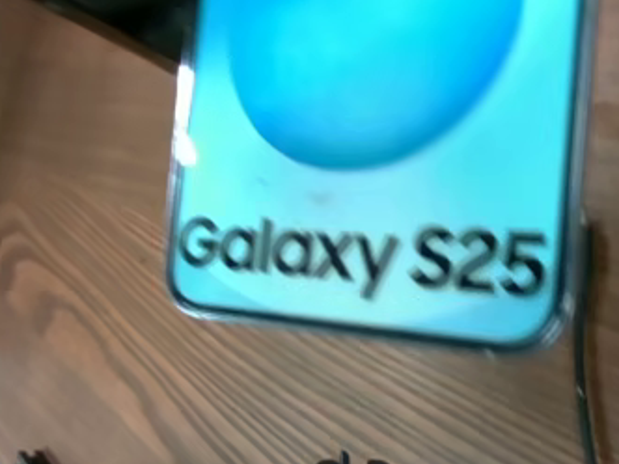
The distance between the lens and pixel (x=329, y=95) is 96 mm.
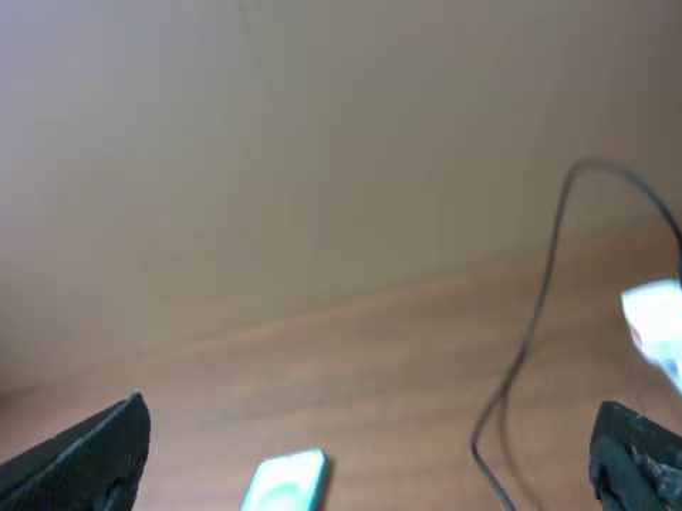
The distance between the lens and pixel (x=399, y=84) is 553 mm.
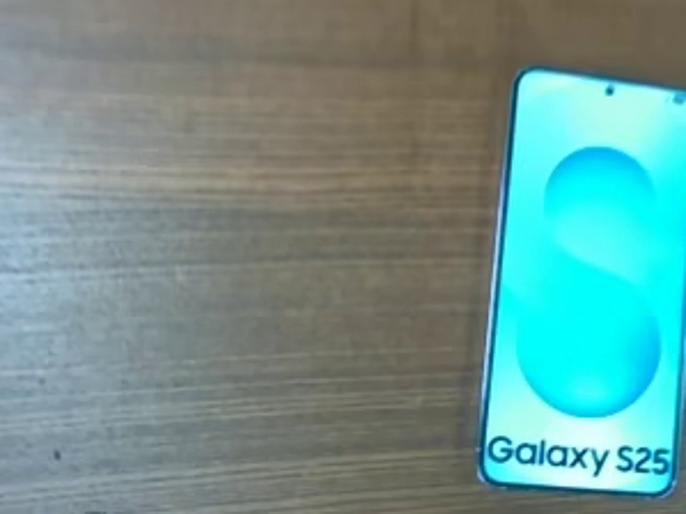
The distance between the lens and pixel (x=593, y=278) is 247 mm.
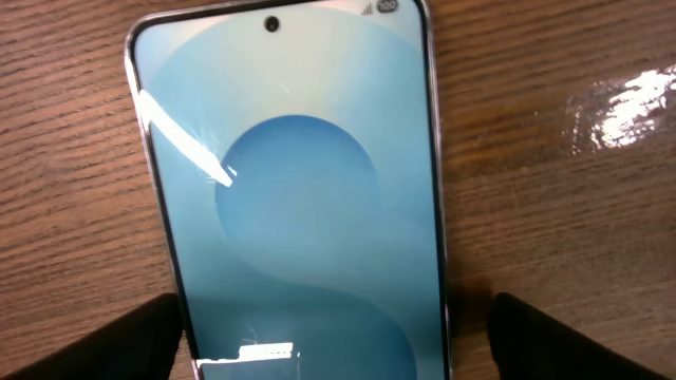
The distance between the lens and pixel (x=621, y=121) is 89 mm.
